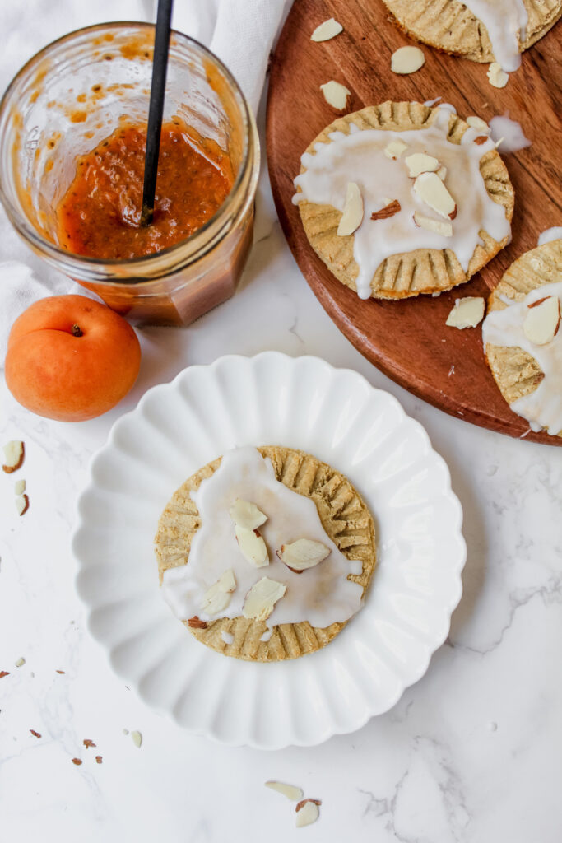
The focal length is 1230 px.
Input: What's the z-distance of the scattered almond slice located at x=351, y=211 from the camera? (Unit: meters) Number only.
Output: 0.464
Input: need distance the scattered almond slice located at x=351, y=211 to the surface at x=369, y=196
(Unit: meters) Number only.
Output: 0.009
Input: Could you tell me how far apart the white fluted plate located at x=332, y=440 and the fresh apricot located at x=71, y=357 really are? (Unit: meters) Number only.
Output: 0.105
Input: what depth is the white fluted plate at
(Unit: meters) Number only.
Output: 0.476
Input: dist the surface at x=401, y=446 to the sliced almond located at x=303, y=554? (Unit: meters) Number only.
Output: 0.058
Input: is the camera less than 0.19 m away from the surface at x=260, y=20
True or false?
Output: False
Input: So how far away from us is the fresh apricot in this picture? (Unit: meters) Number only.
Output: 0.450
